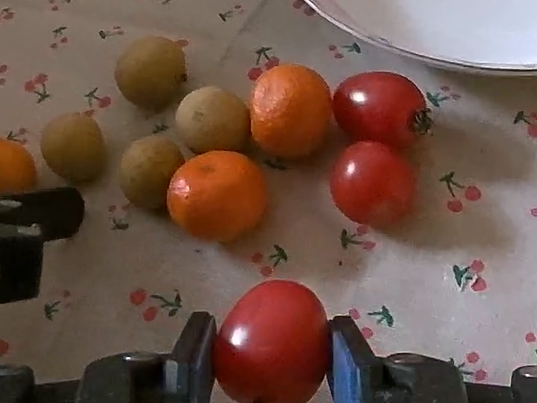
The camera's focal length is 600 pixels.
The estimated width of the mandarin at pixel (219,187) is 0.035 meters.
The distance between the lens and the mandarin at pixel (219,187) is 0.200 meters.
